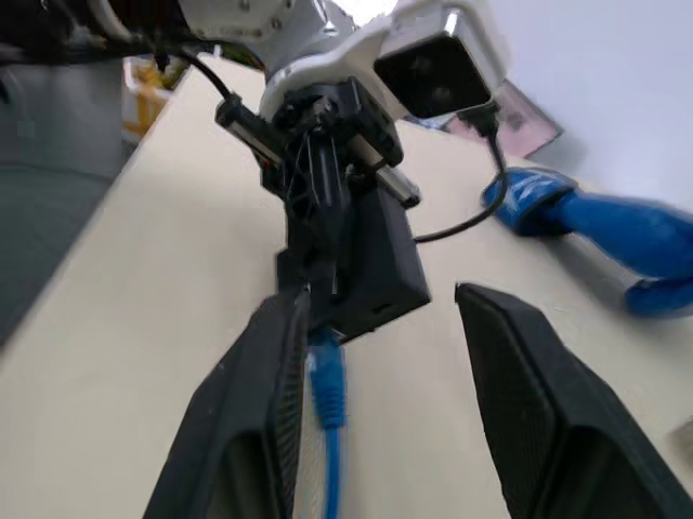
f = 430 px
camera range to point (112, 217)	0.29 metres
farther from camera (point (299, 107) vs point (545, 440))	point (299, 107)
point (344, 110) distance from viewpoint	0.18 metres
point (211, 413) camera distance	0.06 metres
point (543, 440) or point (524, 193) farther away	point (524, 193)
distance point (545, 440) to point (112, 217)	0.29 metres
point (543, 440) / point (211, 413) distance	0.05 metres
